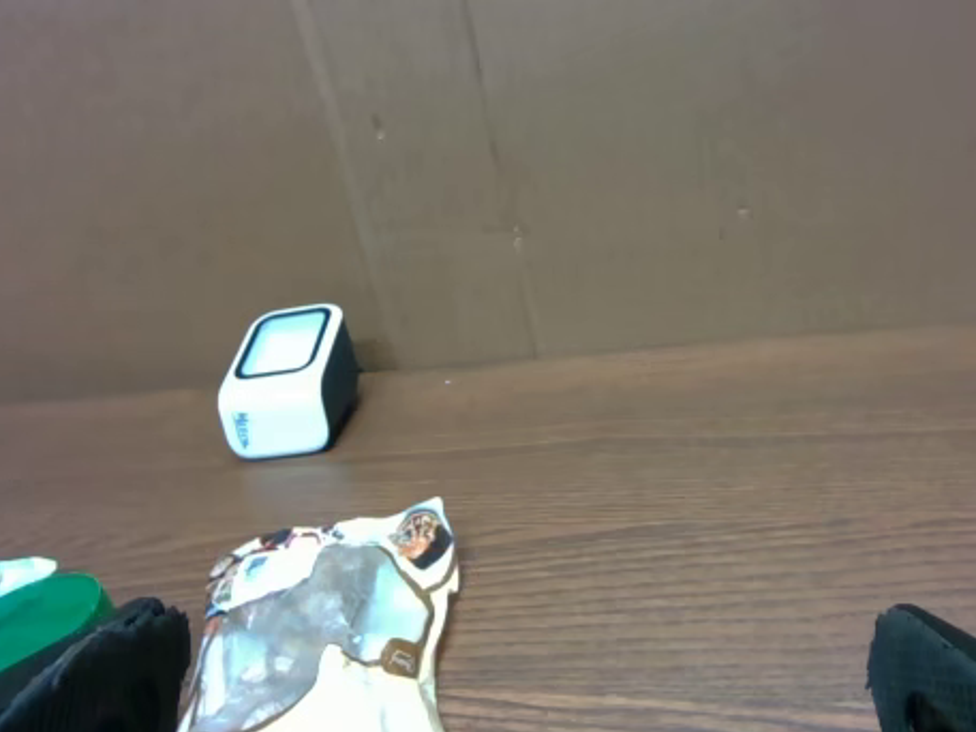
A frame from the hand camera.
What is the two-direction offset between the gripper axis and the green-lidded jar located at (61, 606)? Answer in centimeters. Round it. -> left by 21, then down by 14
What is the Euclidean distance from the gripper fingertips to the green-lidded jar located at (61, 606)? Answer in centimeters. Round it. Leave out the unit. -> 29
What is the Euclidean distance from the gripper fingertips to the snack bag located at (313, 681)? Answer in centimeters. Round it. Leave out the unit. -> 25
